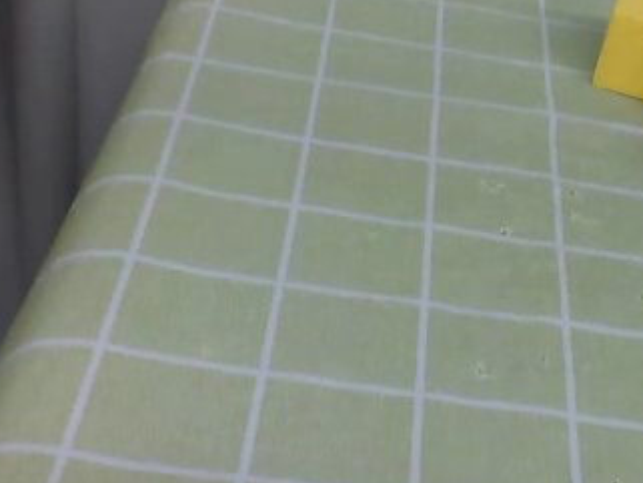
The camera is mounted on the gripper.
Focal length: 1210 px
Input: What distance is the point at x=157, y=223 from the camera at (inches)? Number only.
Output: 16.5
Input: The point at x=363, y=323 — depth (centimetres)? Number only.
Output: 39.3
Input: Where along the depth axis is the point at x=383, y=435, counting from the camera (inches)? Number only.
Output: 14.1
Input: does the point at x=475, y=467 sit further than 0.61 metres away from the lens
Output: Nope.
